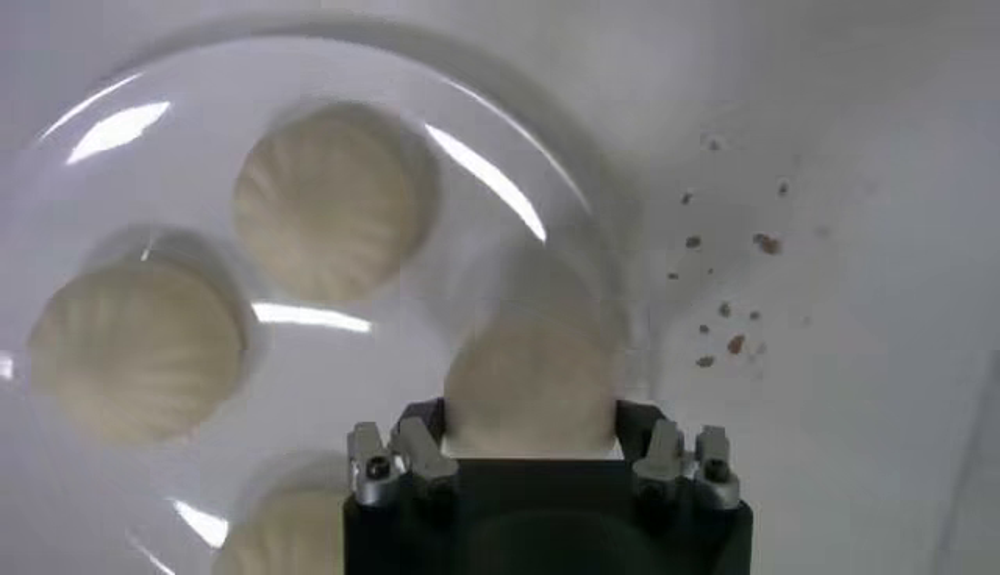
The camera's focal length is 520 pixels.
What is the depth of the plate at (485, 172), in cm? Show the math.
Real size ≈ 20.0 cm
Edges: (124, 74), (343, 456)
Size in the image = √((343 - 124)² + (456 - 74)²) = 440 px
Depth = focal length · real size / size in the image = 520 · 20.0 / 440 = 23.6 cm
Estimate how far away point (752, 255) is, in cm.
28.0
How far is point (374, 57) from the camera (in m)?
0.23
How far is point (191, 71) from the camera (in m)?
0.23
